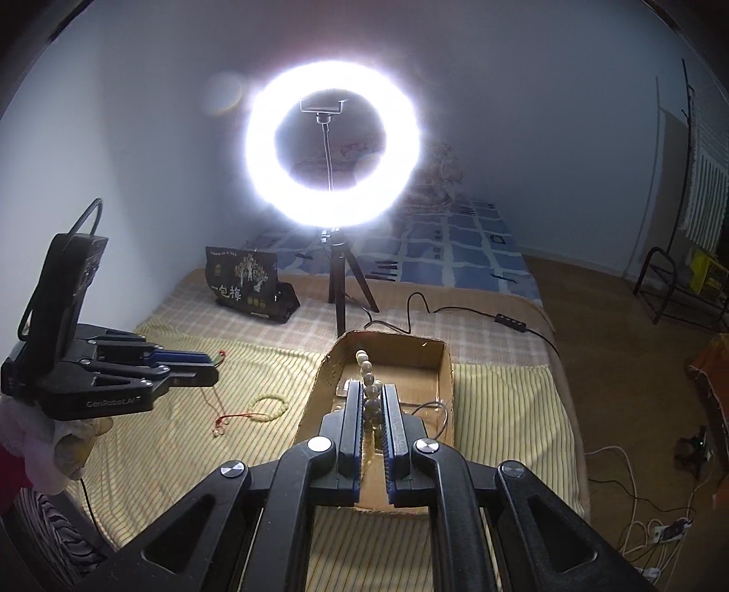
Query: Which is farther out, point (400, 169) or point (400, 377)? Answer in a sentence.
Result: The farther one is point (400, 377).
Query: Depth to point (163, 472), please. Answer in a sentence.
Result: That's 11.6 inches.
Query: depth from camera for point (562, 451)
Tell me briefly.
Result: About 11.8 inches.
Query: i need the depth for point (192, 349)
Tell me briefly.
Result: Estimated at 19.6 inches.
